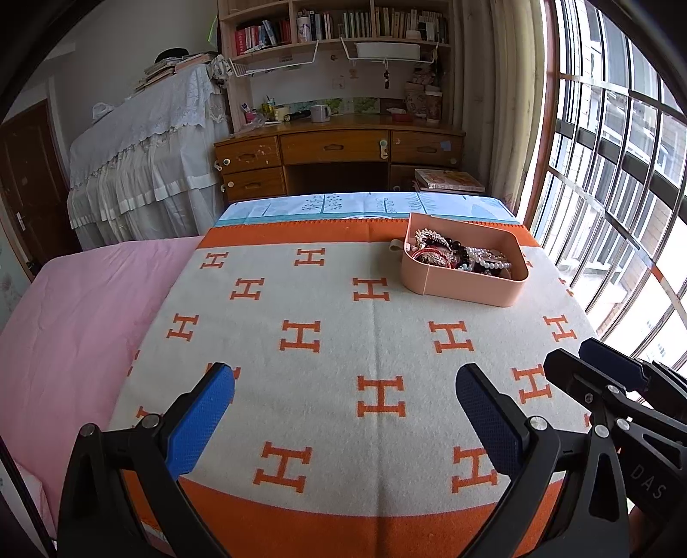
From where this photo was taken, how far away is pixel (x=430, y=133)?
95.0cm

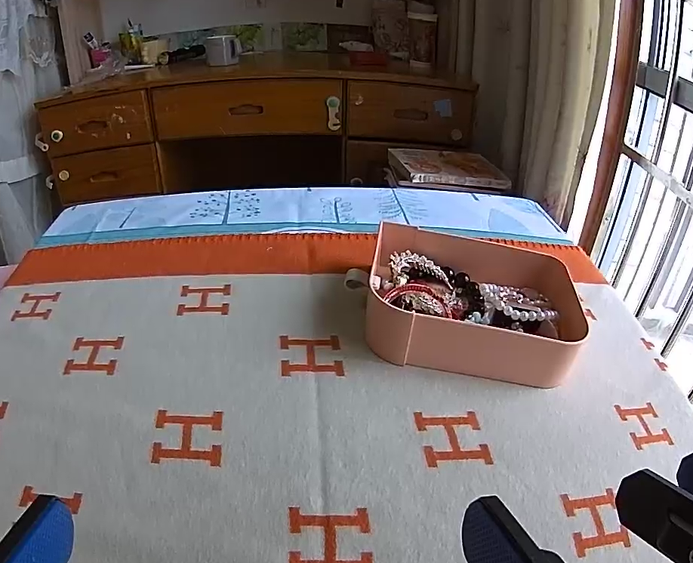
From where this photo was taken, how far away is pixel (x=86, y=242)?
47.7cm

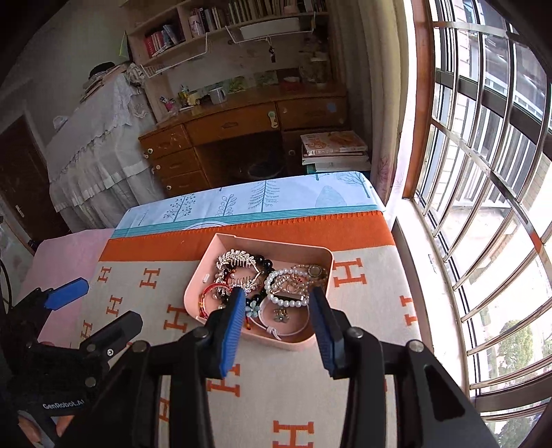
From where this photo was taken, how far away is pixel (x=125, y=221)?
49.5cm

